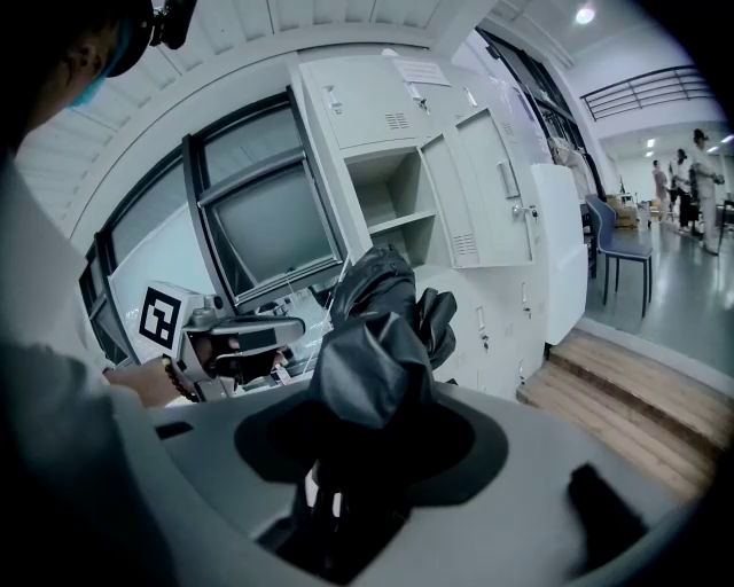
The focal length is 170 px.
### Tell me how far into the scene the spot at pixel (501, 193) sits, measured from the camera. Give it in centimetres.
33.9

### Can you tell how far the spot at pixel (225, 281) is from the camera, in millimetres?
1007

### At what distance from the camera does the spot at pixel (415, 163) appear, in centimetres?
52.4

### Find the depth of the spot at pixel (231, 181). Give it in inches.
35.7

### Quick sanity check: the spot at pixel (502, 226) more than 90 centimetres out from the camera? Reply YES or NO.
NO

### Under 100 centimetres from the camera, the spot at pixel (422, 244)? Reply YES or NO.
YES

